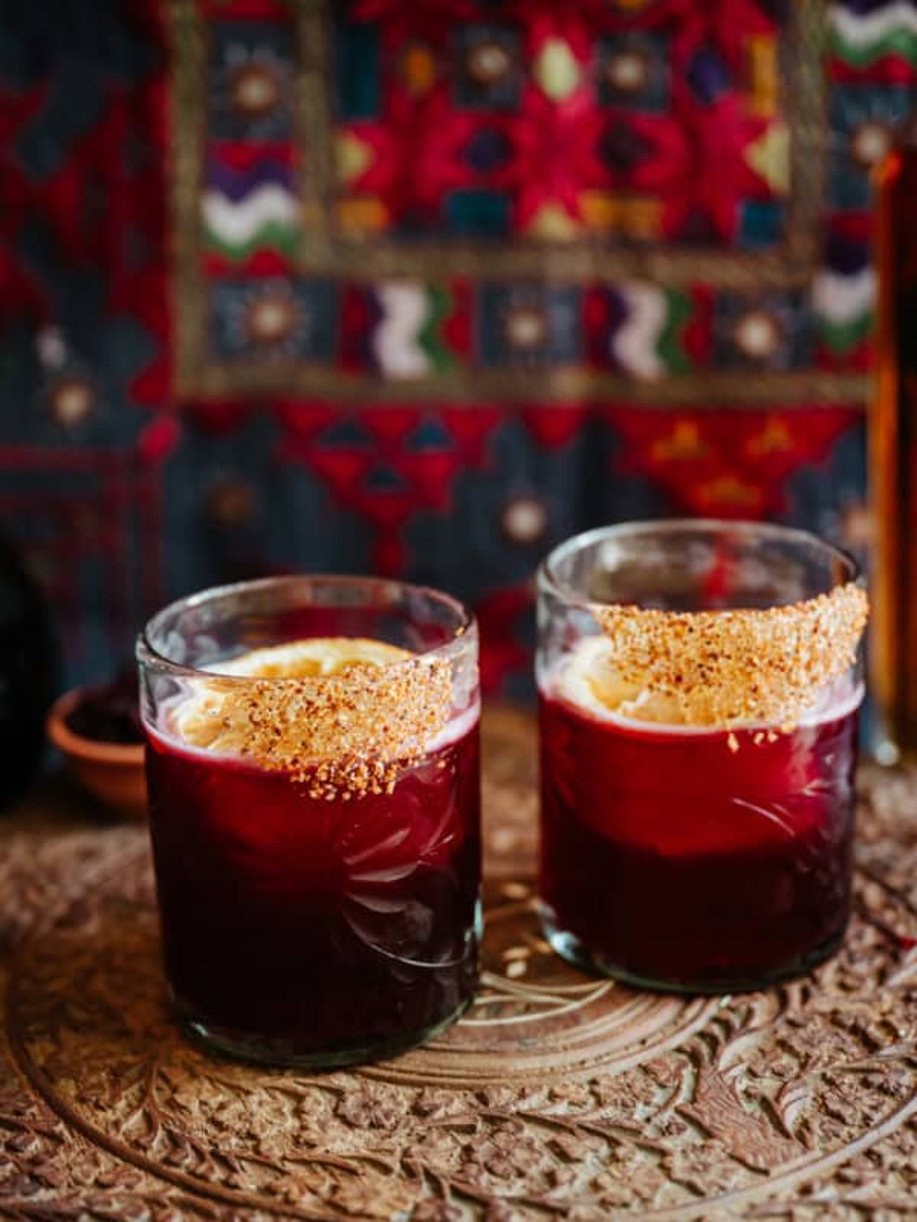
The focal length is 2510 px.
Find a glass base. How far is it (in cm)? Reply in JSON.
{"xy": [693, 986], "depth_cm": 59.6}
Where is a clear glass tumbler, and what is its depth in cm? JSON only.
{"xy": [317, 811], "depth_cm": 55.1}
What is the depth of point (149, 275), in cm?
80.3
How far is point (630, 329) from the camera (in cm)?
82.1
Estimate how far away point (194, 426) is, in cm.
82.5
